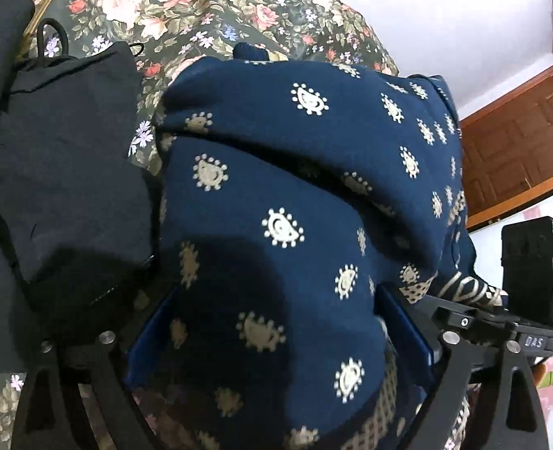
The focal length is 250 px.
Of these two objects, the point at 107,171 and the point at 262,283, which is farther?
the point at 107,171

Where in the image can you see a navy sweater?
(299, 206)

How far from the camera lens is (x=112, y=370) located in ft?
0.165

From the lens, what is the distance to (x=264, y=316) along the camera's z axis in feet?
0.226

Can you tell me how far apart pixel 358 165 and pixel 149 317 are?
88mm

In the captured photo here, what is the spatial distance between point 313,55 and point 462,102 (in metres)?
1.913

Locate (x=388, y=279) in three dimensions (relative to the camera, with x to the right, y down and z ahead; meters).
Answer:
(0.050, 0.025, 0.103)

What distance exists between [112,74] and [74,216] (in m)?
0.104

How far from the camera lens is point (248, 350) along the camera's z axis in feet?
0.224

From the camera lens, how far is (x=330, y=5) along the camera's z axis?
0.325 meters

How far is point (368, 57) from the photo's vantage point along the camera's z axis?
422 millimetres

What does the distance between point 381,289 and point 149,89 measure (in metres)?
0.200

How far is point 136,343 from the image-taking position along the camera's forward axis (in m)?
0.064

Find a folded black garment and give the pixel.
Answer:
(70, 157)

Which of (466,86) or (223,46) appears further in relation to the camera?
(466,86)

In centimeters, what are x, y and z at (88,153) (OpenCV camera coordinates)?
(-10.2, -3.7, 10.3)

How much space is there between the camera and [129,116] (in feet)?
0.436

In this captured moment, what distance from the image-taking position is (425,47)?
3.357 feet

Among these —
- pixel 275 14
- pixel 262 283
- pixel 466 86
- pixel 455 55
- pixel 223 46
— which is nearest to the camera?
pixel 262 283
